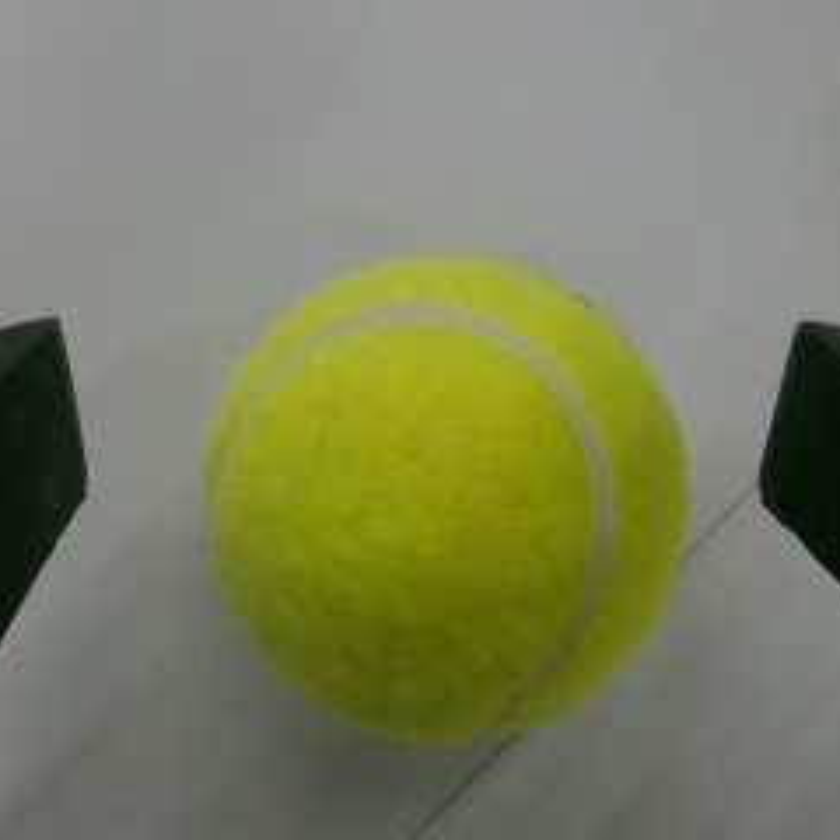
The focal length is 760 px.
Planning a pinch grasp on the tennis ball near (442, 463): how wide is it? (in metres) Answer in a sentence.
It measures about 0.058m.
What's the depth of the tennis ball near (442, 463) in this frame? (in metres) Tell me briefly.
Close to 0.078m.
